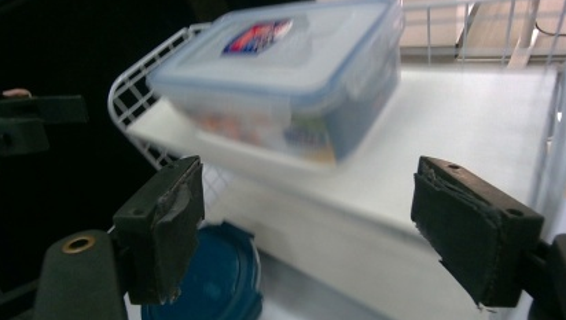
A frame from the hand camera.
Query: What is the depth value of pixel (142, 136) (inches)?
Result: Maybe 13 in.
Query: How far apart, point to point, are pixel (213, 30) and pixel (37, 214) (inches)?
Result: Close to 44 in.
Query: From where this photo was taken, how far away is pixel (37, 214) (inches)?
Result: The camera is 40 in from pixel (37, 214).
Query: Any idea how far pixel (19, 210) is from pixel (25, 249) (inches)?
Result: About 6 in, straight-line.
